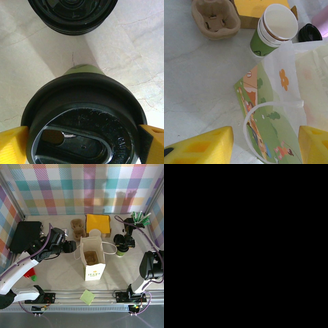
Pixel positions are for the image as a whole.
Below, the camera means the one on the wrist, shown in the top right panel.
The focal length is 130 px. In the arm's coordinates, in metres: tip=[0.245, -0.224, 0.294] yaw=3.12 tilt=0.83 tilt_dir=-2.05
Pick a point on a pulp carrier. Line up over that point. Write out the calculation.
Pulp carrier: at (215, 17)
Where the gripper would land: (216, 123)
Error right in the picture ≈ -0.030 m
Error up in the picture ≈ 0.282 m
Picture right, in the arm's axes = (cos(yaw), sin(yaw)) = (cos(3.12), sin(3.12)) = (-1.000, 0.022)
Picture up, in the arm's axes = (-sin(yaw), cos(yaw)) = (-0.022, -1.000)
Move = error right · picture right + error up · picture up = -0.030 · (-1.000, 0.022) + 0.282 · (-0.022, -1.000) = (0.024, -0.283) m
New position = tip + move = (0.245, -0.224) + (0.024, -0.283) = (0.269, -0.507) m
Length of the move = √(0.024² + (-0.283)²) = 0.284 m
Already lined up (within 0.02 m)? 0.284 ≥ 0.02, so no
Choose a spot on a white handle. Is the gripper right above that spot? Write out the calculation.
White handle: at (269, 104)
Where the gripper would land: (216, 123)
Error right in the picture ≈ 0.049 m
Error up in the picture ≈ 0.031 m
Picture right, in the arm's axes = (cos(yaw), sin(yaw)) = (cos(3.12), sin(3.12)) = (-1.000, 0.022)
Picture up, in the arm's axes = (-sin(yaw), cos(yaw)) = (-0.022, -1.000)
Move = error right · picture right + error up · picture up = 0.049 · (-1.000, 0.022) + 0.031 · (-0.022, -1.000) = (-0.050, -0.030) m
New position = tip + move = (0.245, -0.224) + (-0.050, -0.030) = (0.195, -0.254) m
Length of the move = √((-0.050)² + (-0.030)²) = 0.058 m
Lined up (within 0.02 m)? 0.058 ≥ 0.02, so no
